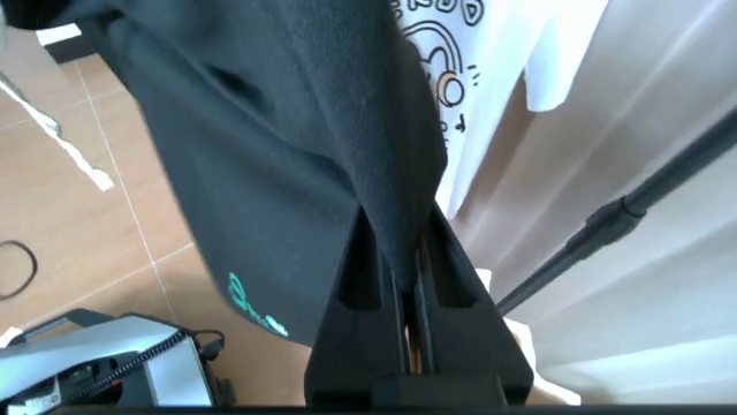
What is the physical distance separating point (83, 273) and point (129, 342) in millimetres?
511

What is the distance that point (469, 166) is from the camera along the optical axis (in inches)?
27.92

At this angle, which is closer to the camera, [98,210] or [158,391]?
[158,391]

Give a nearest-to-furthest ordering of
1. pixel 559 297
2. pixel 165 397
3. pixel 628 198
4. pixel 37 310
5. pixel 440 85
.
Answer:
pixel 628 198
pixel 440 85
pixel 165 397
pixel 559 297
pixel 37 310

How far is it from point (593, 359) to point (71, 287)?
4.695ft

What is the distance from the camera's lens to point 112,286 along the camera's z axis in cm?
112.7

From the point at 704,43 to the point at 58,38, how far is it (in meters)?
2.073

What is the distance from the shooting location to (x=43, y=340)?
0.816 meters

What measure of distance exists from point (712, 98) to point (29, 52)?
7.545 feet

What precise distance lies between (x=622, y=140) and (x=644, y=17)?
17.7 centimetres

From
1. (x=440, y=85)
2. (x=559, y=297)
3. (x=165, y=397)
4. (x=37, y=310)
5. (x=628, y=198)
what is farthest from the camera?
(x=37, y=310)

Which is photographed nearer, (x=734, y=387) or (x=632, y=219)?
(x=632, y=219)

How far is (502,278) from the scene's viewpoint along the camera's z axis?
1020 millimetres

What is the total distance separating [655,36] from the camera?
486 millimetres

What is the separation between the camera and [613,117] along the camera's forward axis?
59.9 cm

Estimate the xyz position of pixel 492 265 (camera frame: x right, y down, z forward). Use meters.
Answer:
(0.376, 0.177, 1.107)

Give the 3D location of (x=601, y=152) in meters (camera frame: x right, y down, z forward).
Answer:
(0.402, -0.092, 0.629)

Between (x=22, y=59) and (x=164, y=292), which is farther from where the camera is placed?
(x=22, y=59)

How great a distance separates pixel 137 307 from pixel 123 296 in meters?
0.060

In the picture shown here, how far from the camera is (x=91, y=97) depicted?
1507 mm

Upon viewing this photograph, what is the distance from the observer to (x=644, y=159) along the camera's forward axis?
1.621 feet

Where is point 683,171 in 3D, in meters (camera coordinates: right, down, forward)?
(0.235, -0.026, 0.272)

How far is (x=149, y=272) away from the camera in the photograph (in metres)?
1.152
